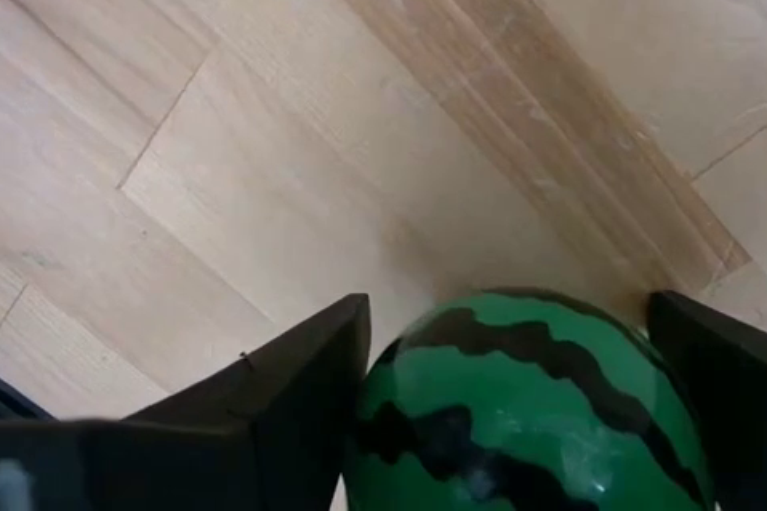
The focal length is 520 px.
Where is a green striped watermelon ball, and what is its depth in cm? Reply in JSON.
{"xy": [524, 412], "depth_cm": 6.5}
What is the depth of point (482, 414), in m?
0.066
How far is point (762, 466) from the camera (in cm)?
7.2
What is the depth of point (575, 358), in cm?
7.1
